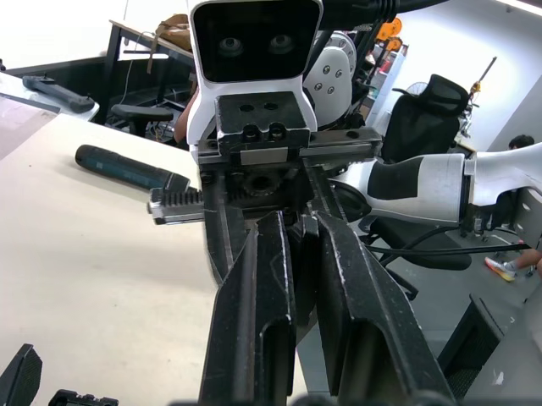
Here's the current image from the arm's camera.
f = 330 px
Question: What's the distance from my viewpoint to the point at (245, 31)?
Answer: 0.123 meters.

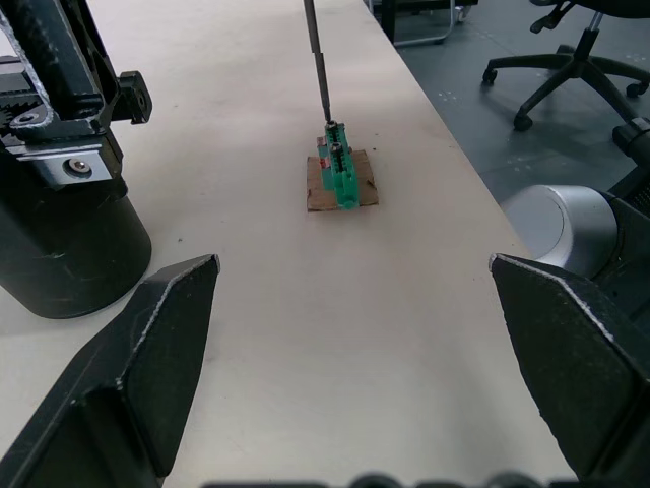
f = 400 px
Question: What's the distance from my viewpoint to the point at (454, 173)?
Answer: 0.174 meters.

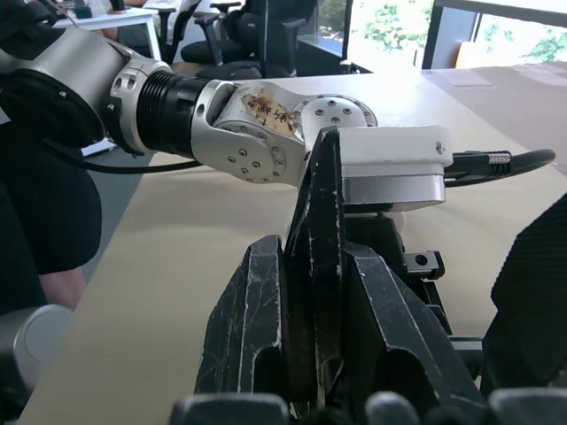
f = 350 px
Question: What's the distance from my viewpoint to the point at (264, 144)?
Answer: 0.214 meters.

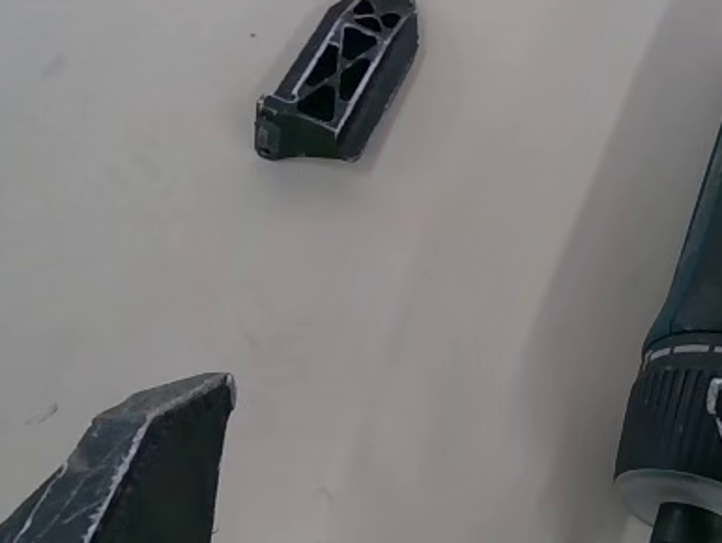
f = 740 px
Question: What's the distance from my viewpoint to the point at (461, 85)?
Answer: 0.201 meters.

